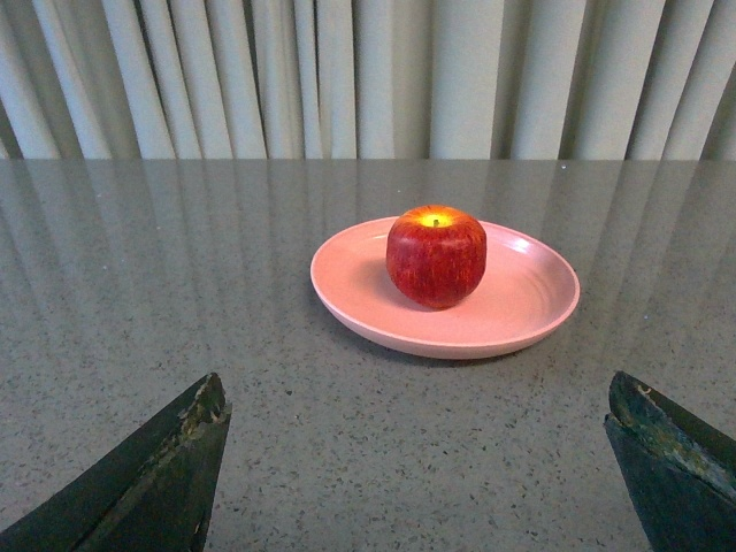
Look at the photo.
Edge to edge, how wide is the apple? Give it in cm. Return JSON.
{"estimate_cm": 6.8}

For this image, determine the depth of the apple. Give it in cm. Return JSON.
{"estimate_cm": 29.8}

Work out how far the plate is from the camera's viewpoint. Give it in cm. Return JSON.
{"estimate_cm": 35.2}

Give me the direct distance from the apple seen at (435, 246) to the plate seen at (527, 292). Give it in cm. Return JSON.
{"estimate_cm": 10.0}

